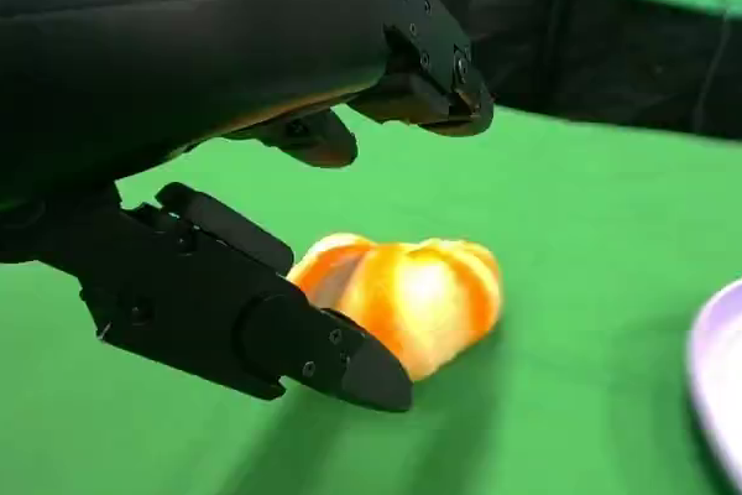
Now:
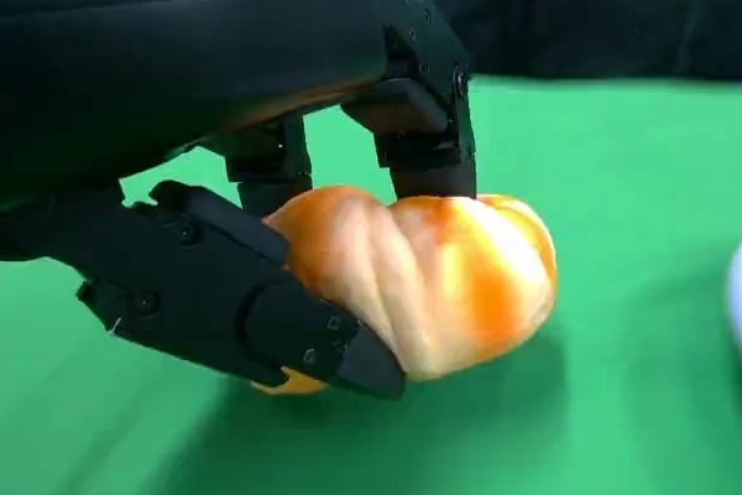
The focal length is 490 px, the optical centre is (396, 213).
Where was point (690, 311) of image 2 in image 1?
[669, 348]
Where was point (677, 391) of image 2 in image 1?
[649, 409]
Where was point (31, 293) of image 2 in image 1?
hidden
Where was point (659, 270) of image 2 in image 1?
[650, 311]
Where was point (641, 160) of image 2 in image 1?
[649, 208]
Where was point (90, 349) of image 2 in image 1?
hidden
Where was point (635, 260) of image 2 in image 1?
[632, 300]
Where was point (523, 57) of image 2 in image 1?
[554, 78]
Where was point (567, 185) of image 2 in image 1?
[583, 226]
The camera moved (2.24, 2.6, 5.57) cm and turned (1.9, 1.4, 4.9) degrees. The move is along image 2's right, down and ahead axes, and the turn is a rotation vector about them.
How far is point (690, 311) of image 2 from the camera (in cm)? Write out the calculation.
Match in image 1: (669, 348)
Lens distortion: small
Without the rotation = (669, 348) rotated by (-1.9, -1.4, -4.9) degrees = (667, 340)
Shift in y = 340 - 311 = 29 px
Pixels from centre = 340 - 213 = 127 px
Depth = (focal length * move down - pixels from centre * move ahead) / shift = (490 * 2.6 - 127 * 5.57) / 29 = (1274 - 707.39) / 29 = 566.61 / 29 = 19.5 cm
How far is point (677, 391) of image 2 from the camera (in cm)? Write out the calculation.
Match in image 1: (649, 409)
Lens distortion: small
Without the rotation = (649, 409) rotated by (-1.9, -1.4, -4.9) degrees = (654, 403)
Shift in x = 654 - 677 = -23 px
Pixels from centre = 654 - 396 = 258 px
Depth = (focal length * move right - pixels from centre * move ahead) / shift = (490 * 2.24 - 258 * 5.57) / (-23) = (1097.6 - 1437.06) / (-23) = -339.46 / (-23) = 14.8 cm
